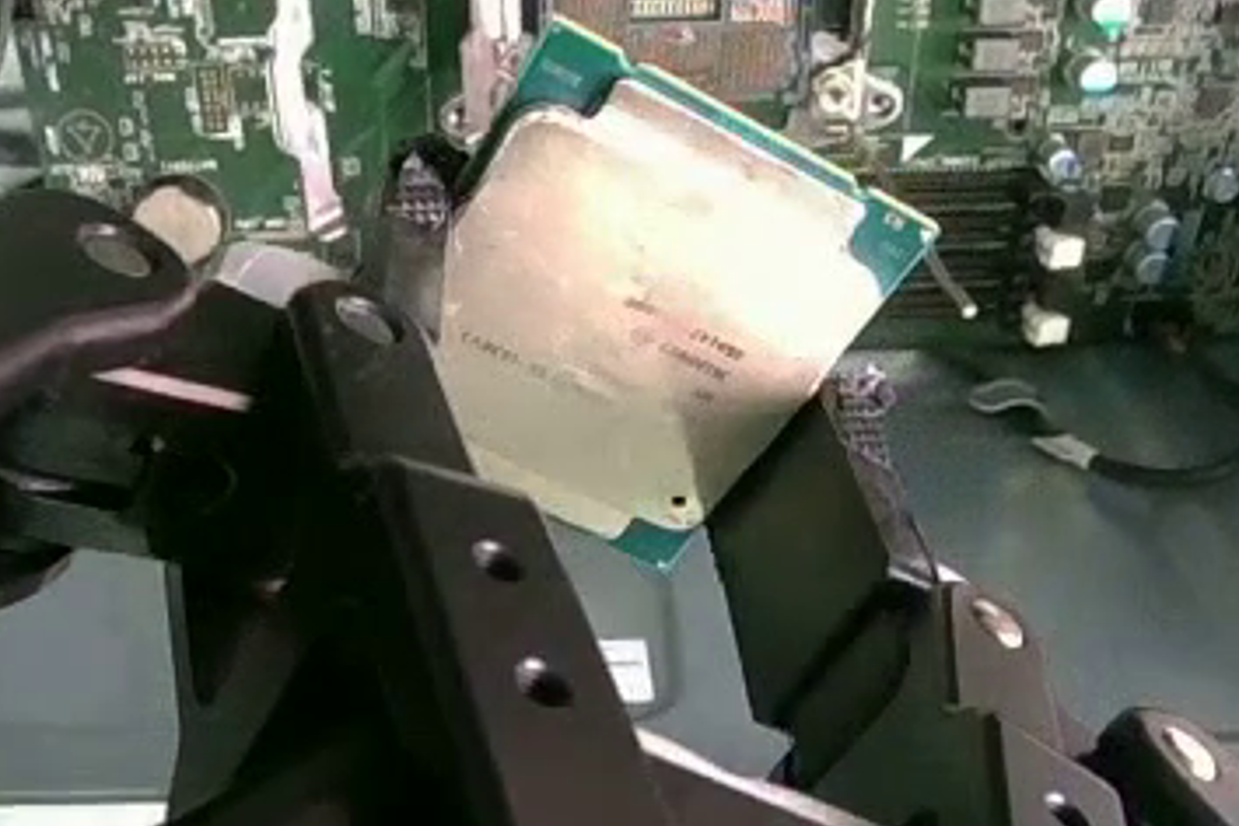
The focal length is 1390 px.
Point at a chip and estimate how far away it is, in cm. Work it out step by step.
Position in the image: (680, 309)
Edge pixels: (452, 204), (803, 401)
Size in the image = √((803 - 452)² + (401 - 204)²) = 403 px
Actual size ≈ 4.4 cm
Distance from the camera = focal length · actual size / size in the image = 1390 · 4.4 / 403 = 15.2 cm
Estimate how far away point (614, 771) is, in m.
0.077
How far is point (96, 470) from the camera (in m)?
0.107
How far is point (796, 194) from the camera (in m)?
0.145
